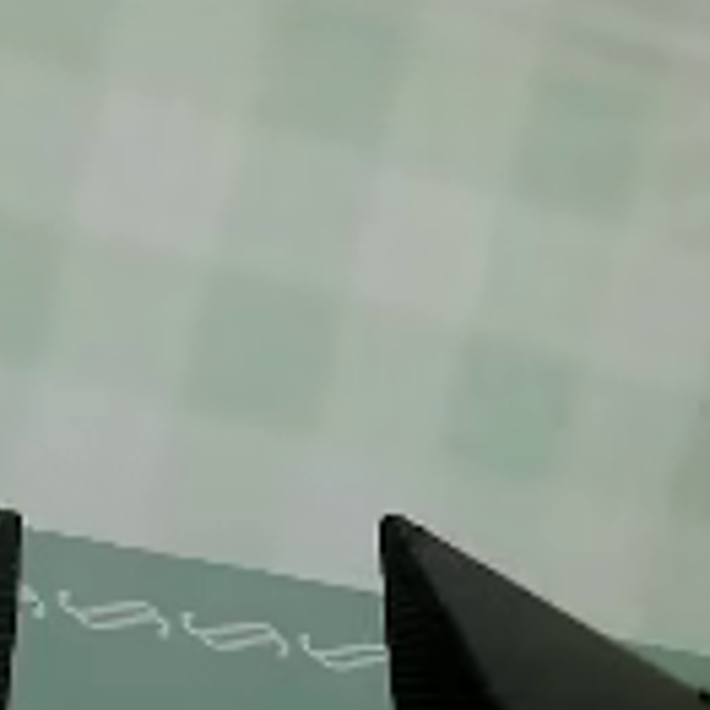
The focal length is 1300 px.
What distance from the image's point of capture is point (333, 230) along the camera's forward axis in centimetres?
35.9

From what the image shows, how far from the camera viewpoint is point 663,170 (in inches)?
15.48

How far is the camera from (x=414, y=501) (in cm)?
37.3

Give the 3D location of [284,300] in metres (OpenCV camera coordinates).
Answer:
(-0.019, -0.015, 0.355)

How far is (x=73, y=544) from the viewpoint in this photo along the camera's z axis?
33.8 cm

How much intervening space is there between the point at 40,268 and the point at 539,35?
0.511 ft

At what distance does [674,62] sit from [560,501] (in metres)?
0.13

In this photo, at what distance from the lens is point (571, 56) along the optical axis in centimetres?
38.0

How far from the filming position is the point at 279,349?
35.5cm

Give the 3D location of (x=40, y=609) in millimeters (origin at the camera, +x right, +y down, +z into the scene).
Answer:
(-82, 67, 336)

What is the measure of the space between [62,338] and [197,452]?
48 mm

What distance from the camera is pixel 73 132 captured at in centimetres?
33.2

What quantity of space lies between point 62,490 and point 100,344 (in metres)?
0.04

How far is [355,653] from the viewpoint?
14.54 inches

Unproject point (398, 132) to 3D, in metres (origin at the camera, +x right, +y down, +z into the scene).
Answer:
(0.012, -0.061, 0.363)

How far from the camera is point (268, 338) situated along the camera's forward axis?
354 mm

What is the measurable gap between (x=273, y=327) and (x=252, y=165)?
0.04 metres

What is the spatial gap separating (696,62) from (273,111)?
0.429 ft
